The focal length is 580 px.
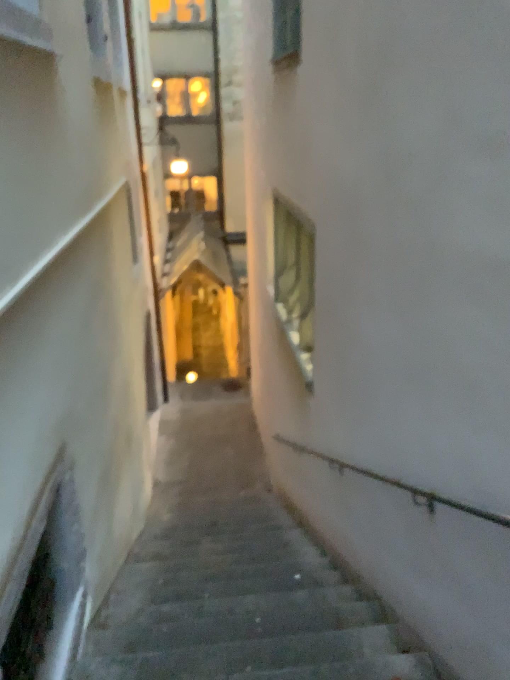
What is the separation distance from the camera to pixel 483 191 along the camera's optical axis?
1796mm

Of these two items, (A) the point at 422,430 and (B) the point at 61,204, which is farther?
(B) the point at 61,204

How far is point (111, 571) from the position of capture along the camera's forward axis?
4.14 m

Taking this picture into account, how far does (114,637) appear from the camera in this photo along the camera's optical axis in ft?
10.1

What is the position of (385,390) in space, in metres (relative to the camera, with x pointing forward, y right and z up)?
(2.94, 0.67, -0.30)

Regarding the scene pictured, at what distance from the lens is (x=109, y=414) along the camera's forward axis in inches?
160

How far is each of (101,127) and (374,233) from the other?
99.3 inches

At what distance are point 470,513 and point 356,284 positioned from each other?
5.16ft

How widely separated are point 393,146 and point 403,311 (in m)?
0.73

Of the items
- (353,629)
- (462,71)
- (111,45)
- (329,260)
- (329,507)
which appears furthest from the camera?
(111,45)

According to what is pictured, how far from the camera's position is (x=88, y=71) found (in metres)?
4.04

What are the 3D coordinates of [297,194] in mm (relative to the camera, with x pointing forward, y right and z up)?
(4785, 362, 1151)

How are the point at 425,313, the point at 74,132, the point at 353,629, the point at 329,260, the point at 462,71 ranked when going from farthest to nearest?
1. the point at 329,260
2. the point at 74,132
3. the point at 353,629
4. the point at 425,313
5. the point at 462,71

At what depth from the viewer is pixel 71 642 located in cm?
285

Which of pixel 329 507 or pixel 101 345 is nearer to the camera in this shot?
pixel 101 345

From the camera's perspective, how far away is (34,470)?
7.52 ft

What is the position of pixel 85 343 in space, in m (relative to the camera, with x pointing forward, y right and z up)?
(3.30, -0.97, -0.06)

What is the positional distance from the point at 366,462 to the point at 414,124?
1899 mm

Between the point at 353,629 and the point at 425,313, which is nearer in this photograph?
the point at 425,313

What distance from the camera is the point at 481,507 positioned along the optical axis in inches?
77.1

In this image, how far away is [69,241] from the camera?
3.05 metres

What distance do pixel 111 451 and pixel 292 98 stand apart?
307 cm

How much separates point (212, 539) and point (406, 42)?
13.4 feet
